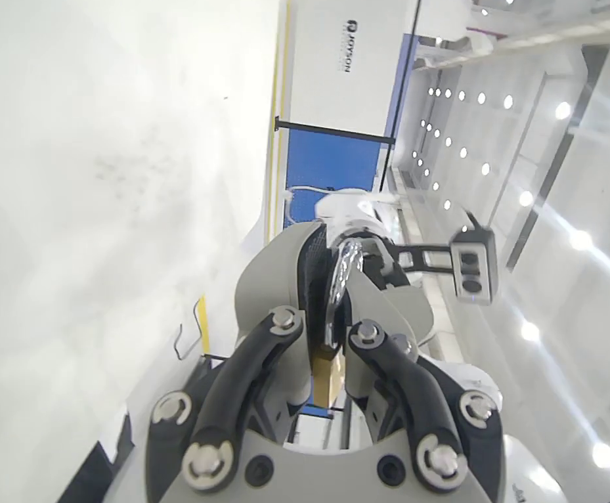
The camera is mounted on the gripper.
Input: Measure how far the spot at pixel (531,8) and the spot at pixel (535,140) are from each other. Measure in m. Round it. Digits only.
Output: 3.3
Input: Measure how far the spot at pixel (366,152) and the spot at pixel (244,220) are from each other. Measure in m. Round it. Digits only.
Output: 3.0
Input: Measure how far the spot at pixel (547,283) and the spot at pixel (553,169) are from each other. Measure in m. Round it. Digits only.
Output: 2.9
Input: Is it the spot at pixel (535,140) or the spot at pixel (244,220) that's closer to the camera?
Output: spot at pixel (244,220)
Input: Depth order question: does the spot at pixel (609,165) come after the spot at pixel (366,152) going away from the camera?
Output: Yep.
